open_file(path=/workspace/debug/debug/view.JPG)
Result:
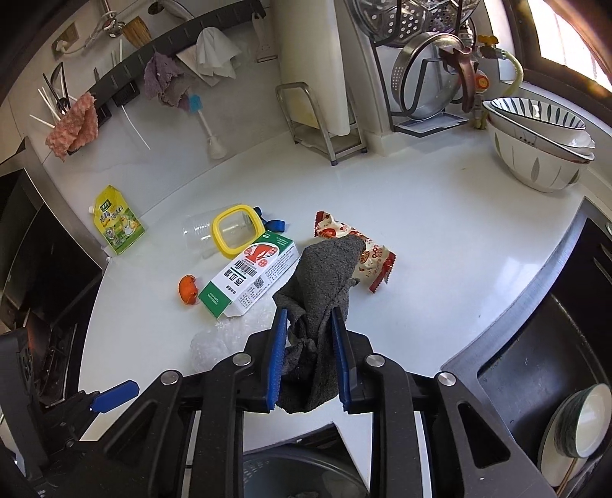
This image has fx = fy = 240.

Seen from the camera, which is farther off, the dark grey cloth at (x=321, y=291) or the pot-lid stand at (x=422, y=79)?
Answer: the pot-lid stand
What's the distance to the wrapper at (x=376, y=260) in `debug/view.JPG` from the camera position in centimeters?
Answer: approx. 21.1cm
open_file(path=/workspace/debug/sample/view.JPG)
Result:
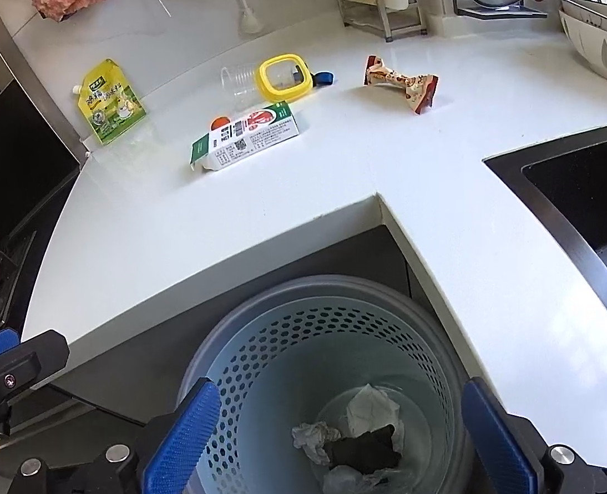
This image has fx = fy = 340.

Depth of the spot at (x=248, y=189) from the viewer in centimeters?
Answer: approx. 32.4cm
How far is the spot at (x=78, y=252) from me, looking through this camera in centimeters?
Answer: approx. 39.6cm
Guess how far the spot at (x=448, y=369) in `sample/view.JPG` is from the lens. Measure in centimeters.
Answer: approx. 22.0cm
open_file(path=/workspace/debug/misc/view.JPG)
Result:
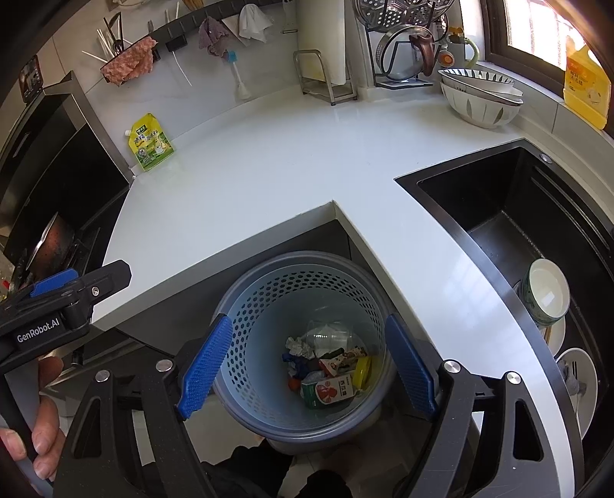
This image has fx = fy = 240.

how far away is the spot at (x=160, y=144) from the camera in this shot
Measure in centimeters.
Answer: approx. 59.1cm
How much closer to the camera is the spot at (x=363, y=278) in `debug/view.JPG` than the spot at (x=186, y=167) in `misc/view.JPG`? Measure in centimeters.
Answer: 27.5cm
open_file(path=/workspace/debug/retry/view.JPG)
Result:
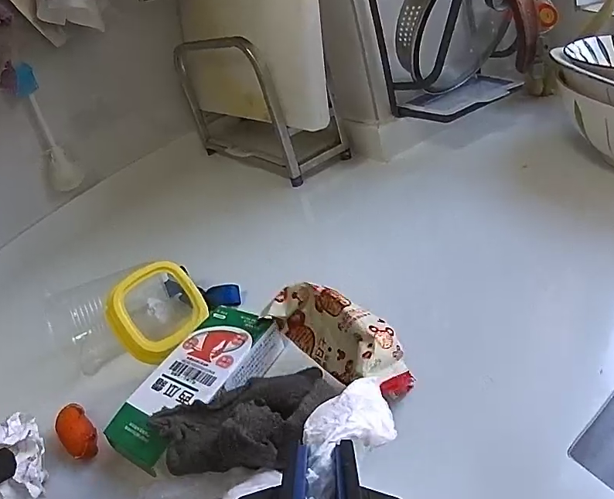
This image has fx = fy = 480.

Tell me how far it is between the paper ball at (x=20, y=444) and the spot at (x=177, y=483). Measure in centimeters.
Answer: approx. 11.7cm
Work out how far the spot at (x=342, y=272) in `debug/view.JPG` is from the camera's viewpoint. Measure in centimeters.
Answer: approx. 12.5cm
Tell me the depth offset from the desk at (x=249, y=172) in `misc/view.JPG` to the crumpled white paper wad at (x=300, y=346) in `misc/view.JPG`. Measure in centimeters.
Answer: approx. 8.4cm
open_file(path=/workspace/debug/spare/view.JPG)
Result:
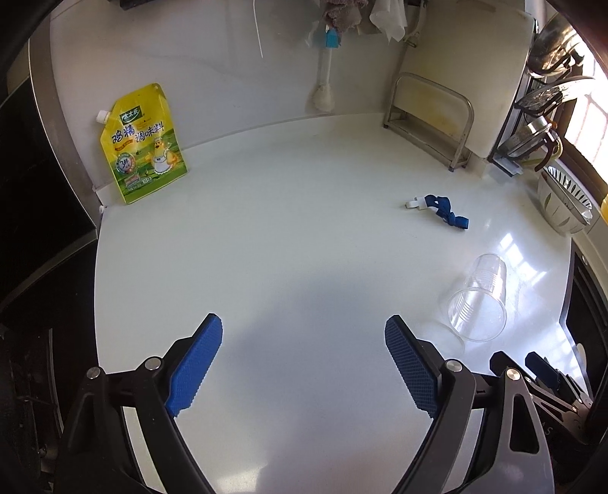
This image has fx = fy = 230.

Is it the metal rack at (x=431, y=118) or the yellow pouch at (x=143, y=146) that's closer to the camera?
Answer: the yellow pouch
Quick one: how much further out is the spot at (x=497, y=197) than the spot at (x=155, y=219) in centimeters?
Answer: approx. 8.6cm
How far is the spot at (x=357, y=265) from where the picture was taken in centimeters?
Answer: approx. 25.2cm
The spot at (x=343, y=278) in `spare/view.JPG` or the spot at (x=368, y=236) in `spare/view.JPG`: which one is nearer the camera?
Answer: the spot at (x=343, y=278) in `spare/view.JPG`
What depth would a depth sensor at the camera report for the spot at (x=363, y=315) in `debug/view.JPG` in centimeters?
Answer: approx. 21.1cm
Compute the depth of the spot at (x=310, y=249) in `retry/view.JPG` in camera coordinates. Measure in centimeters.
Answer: approx. 40.6cm
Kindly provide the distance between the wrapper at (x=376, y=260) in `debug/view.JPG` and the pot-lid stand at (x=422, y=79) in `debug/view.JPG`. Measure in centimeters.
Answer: approx. 27.3cm
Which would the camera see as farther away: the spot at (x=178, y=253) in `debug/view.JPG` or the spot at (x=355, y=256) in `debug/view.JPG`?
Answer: the spot at (x=178, y=253) in `debug/view.JPG`
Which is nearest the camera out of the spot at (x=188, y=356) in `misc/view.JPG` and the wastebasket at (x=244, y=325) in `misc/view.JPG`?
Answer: the spot at (x=188, y=356) in `misc/view.JPG`
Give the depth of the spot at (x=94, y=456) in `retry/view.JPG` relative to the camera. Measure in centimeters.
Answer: approx. 27.6cm
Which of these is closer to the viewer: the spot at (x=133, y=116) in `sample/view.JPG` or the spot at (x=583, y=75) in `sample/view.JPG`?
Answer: the spot at (x=583, y=75) in `sample/view.JPG`
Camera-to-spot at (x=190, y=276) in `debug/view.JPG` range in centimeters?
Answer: approx. 30.0cm
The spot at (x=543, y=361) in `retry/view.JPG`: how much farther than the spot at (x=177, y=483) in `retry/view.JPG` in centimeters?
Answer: approx. 5.1cm
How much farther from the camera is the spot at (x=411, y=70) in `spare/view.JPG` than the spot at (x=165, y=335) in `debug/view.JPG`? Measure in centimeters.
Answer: 9.9cm
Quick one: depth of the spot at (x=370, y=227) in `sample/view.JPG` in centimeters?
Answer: approx. 28.8cm
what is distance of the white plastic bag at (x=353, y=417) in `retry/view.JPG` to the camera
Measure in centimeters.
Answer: approx. 13.1cm
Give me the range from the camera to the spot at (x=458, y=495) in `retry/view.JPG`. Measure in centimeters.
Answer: approx. 20.4cm
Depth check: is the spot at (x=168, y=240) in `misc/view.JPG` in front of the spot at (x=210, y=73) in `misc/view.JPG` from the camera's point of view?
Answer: yep
